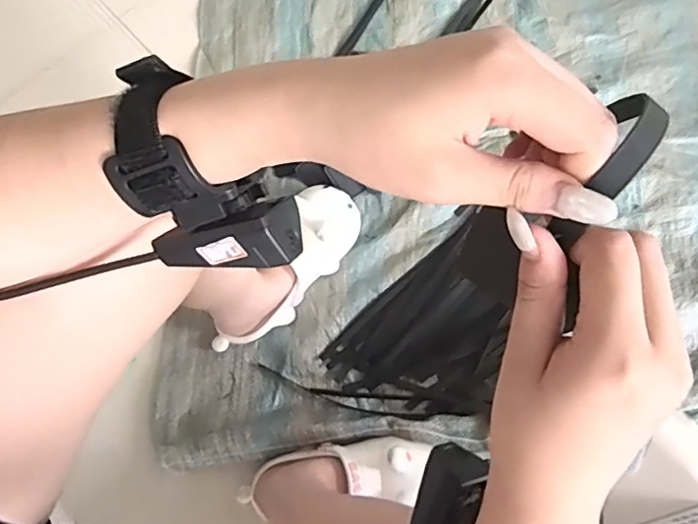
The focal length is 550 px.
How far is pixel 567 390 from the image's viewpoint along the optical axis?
0.592ft

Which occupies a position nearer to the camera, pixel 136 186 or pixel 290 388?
pixel 136 186

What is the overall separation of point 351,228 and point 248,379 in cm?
24.6

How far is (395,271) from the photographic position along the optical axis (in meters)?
0.784

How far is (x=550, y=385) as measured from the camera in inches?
7.38

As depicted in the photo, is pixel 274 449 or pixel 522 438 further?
pixel 274 449

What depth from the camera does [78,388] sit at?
1.325 ft

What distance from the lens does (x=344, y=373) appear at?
762mm

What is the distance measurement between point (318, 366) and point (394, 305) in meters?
0.131

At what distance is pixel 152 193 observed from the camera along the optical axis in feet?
0.764

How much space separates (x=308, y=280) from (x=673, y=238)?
53.5 centimetres

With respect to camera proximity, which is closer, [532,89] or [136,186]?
[532,89]

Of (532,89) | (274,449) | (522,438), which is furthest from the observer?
(274,449)

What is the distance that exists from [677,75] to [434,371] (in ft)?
1.987

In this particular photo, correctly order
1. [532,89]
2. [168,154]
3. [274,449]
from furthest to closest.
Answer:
[274,449]
[168,154]
[532,89]

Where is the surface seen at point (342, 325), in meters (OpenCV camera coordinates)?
(-0.008, 0.087, 0.771)

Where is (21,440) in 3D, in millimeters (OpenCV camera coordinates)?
(-217, 118, 400)

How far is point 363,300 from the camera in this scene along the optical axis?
782mm

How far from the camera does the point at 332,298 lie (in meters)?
0.782

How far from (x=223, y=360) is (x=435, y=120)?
656mm

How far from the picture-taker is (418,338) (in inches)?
29.02

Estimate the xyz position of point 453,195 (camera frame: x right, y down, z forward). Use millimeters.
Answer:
(36, -23, 185)

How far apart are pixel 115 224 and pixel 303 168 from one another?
56.2 cm
